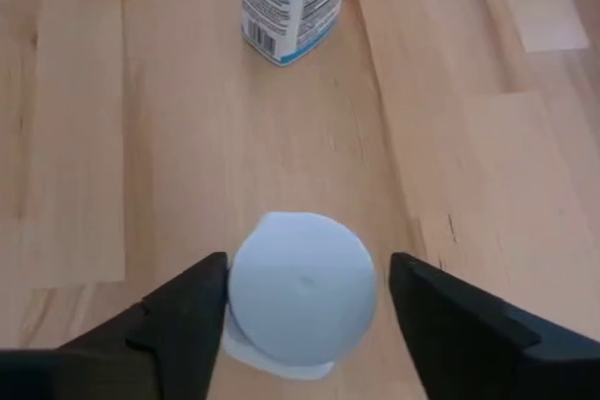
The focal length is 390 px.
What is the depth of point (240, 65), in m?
0.215
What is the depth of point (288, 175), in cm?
19.8
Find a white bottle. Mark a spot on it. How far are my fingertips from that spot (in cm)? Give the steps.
Where the fingertips would meet: at (315, 268), depth ≈ 10.9 cm
White bottle: at (292, 9), depth ≈ 17.7 cm
Ahead = object depth - fingertip depth = 17.7 - 10.9 = 6.8 cm
Right of the fingertips ≈ -0.4 cm
Down from the fingertips ≈ -10.6 cm
Distance = √(ahead² + right² + down²) = √(6.8² + (-0.4)² + (-10.6)²) = 12.6 cm
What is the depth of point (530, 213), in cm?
20.0
